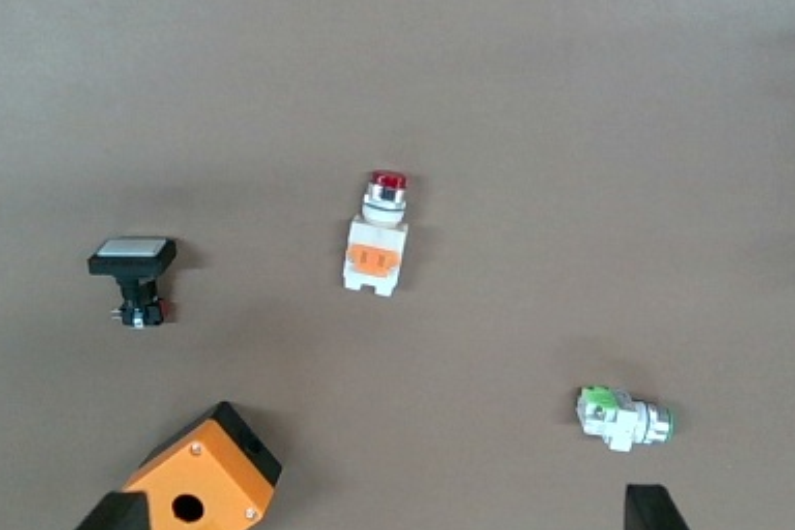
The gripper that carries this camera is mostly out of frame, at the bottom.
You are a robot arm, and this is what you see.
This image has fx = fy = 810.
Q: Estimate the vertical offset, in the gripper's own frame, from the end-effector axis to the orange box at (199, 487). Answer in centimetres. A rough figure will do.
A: You'd move 16cm down.
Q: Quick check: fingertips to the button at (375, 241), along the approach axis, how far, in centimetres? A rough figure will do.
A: Something like 37cm.
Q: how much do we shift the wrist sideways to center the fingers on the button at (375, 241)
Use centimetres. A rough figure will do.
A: 4cm left.
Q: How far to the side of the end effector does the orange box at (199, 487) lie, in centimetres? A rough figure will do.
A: I'd say 15cm left.
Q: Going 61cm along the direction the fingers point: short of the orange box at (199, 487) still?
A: No.
